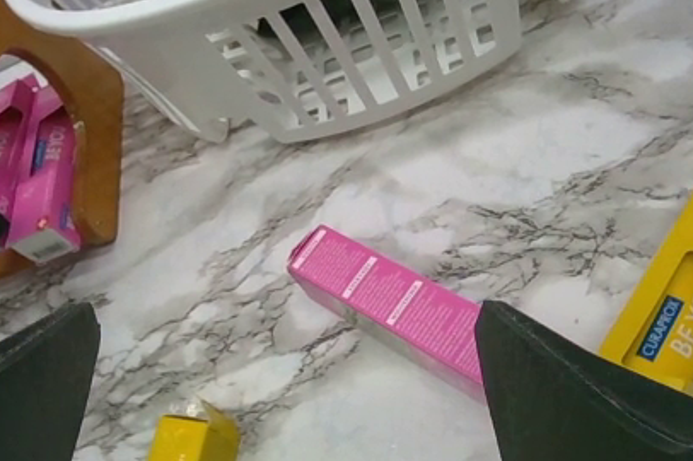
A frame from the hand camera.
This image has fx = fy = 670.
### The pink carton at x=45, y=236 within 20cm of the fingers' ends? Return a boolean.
False

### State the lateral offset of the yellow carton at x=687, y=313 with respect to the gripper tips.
Right 17.0cm.

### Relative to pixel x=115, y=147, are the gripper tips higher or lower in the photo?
Lower.

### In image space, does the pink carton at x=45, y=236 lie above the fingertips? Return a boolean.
True.

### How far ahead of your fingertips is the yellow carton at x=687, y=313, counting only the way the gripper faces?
Approx. 7.6cm.

